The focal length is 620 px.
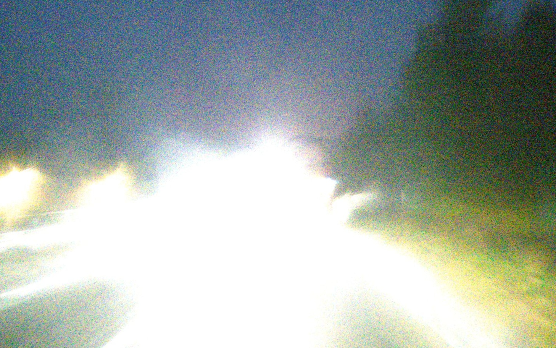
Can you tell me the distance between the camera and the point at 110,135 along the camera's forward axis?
1078 inches

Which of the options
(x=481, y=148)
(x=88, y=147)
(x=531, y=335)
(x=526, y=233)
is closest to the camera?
(x=531, y=335)

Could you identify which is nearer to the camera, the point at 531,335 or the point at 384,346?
the point at 531,335

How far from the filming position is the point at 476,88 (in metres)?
17.4

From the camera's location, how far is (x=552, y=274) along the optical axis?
756 cm

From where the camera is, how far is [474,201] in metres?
18.7

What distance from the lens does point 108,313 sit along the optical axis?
7.53 meters

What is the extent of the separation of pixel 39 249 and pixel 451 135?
12.5 m

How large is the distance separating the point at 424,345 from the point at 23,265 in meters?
9.84

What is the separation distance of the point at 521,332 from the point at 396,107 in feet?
76.6

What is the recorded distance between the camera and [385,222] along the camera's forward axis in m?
21.3

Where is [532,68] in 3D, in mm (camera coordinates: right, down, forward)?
(5772, -2274, 13782)

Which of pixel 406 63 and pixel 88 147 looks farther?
pixel 88 147

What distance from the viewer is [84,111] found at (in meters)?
27.3

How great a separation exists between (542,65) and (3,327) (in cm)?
1175

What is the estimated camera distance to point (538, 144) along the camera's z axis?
13.2 m

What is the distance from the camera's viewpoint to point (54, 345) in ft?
20.3

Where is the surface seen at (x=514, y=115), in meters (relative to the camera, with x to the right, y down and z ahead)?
(5.62, -1.31, 14.40)

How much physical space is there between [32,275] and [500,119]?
1098cm

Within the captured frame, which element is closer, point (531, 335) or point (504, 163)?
point (531, 335)

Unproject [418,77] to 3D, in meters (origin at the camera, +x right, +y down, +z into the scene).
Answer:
(4.87, -3.19, 21.26)

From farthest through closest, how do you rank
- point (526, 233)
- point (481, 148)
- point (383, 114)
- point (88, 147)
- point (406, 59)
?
1. point (383, 114)
2. point (88, 147)
3. point (406, 59)
4. point (481, 148)
5. point (526, 233)

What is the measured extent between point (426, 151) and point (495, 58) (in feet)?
21.3
